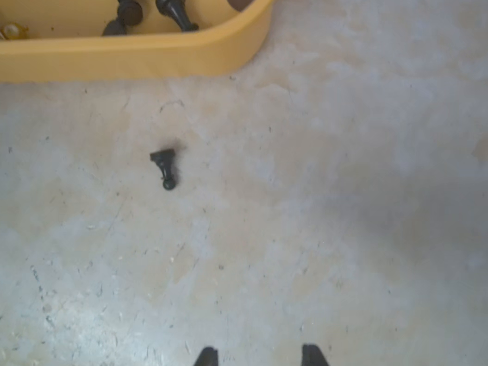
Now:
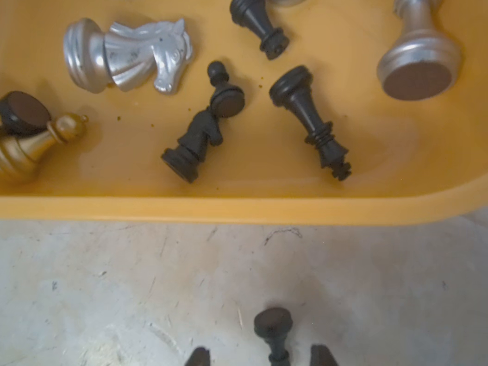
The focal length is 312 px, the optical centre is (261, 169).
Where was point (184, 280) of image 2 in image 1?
[105, 138]
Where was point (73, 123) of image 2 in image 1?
[17, 29]
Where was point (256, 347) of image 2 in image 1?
[154, 175]
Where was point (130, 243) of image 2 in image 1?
[66, 117]
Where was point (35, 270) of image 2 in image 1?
out of view
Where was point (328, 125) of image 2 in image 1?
[194, 25]
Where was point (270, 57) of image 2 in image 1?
out of view
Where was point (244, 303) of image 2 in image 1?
[146, 149]
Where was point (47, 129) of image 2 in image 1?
out of view
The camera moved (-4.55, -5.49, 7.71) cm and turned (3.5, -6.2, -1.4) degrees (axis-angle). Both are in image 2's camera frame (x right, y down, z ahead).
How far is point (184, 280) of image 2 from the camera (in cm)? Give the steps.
Same point in image 1: (105, 138)
Lens distortion: small, but non-square pixels can throw off triangulation
Estimated depth ≈ 14.1 cm
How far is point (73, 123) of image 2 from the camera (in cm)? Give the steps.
Same point in image 1: (17, 29)
Lens distortion: small, but non-square pixels can throw off triangulation
Estimated depth ≈ 14.5 cm
